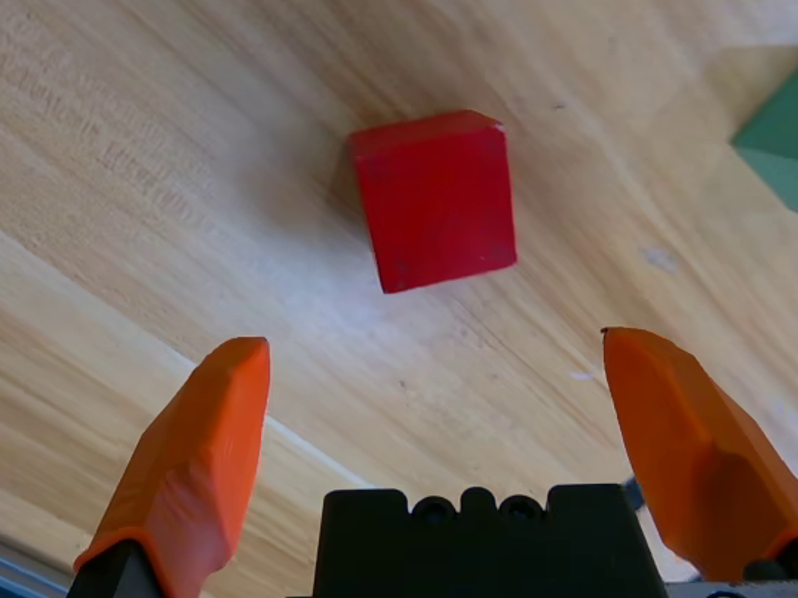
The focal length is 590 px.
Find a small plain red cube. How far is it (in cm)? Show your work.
Pixel: (430, 175)
Endpoints: (365, 214), (509, 185)
Apparent span = sqrt((509 - 365)**2 + (214 - 185)**2) = 147 px
True span ~ 4.0 cm
Depth = focal length * true span / apparent span = 590 * 4.0 / 147 = 16.1 cm
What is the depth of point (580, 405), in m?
0.241
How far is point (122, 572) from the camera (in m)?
0.076
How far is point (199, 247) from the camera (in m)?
0.194
